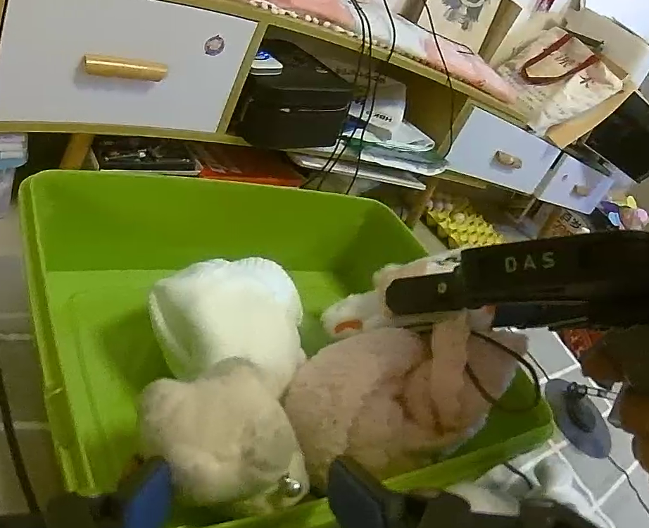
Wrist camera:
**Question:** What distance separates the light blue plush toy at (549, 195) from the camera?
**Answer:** not visible

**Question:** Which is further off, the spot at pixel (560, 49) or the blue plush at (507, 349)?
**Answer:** blue plush not found

**Question:** Where in the image can you see the green plastic bin?
**Answer:** (103, 229)

